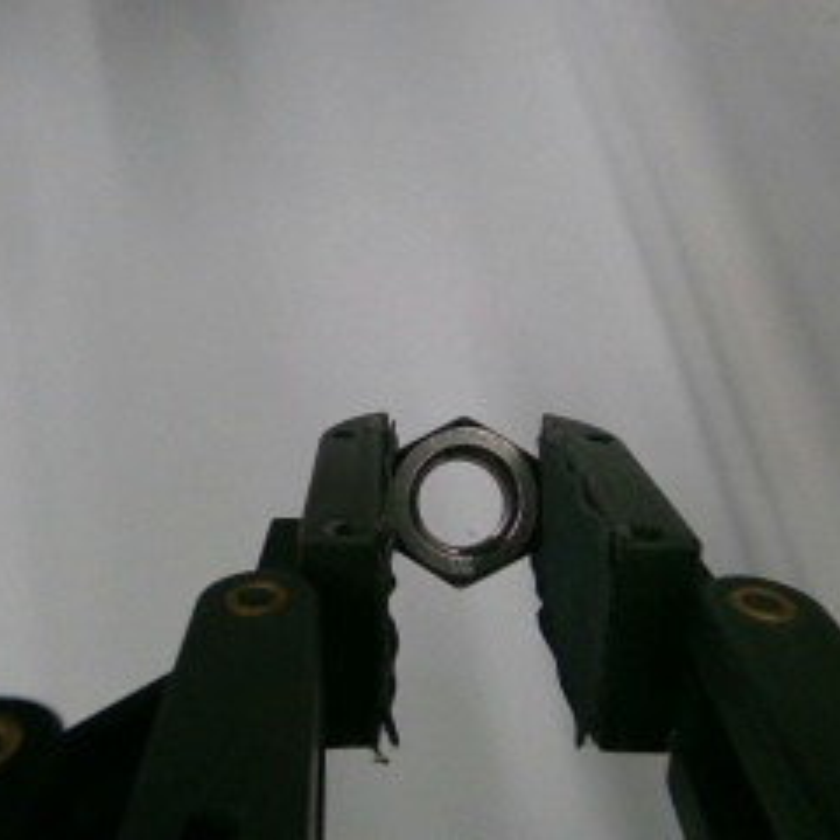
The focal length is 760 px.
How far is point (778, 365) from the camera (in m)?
0.162
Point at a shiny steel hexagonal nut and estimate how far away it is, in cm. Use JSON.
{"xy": [463, 442], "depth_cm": 9.1}
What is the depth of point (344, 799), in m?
0.158
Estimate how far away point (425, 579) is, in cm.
16.6
